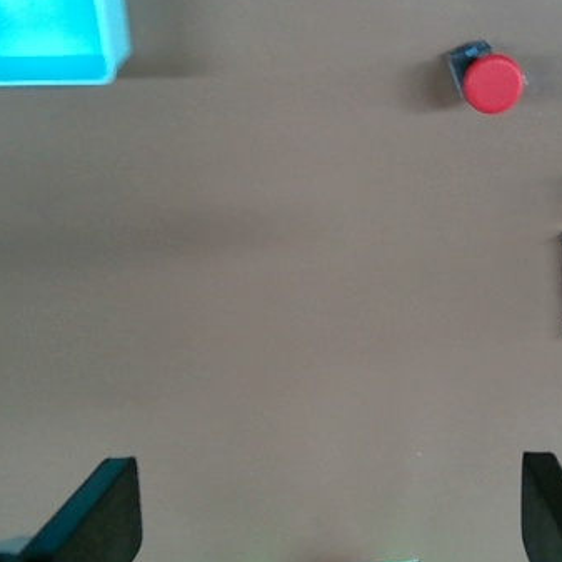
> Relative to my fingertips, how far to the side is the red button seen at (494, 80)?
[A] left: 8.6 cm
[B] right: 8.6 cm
[B] right: 8.6 cm
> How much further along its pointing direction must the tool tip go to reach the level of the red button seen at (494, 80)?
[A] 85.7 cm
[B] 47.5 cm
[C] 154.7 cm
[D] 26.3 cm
[D] 26.3 cm
